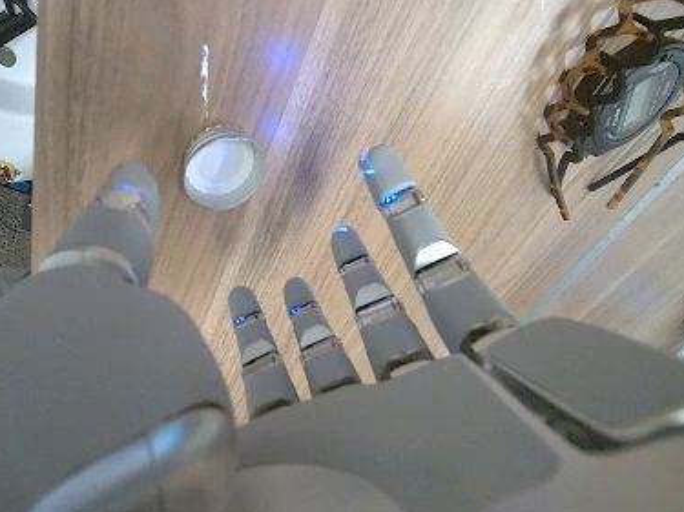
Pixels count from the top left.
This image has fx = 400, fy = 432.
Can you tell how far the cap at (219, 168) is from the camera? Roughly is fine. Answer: 8in
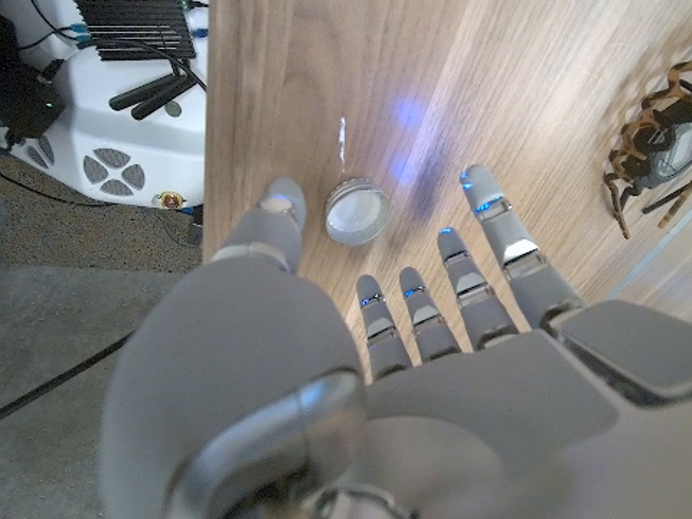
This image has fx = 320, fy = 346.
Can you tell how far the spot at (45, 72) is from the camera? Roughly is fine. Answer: 23in
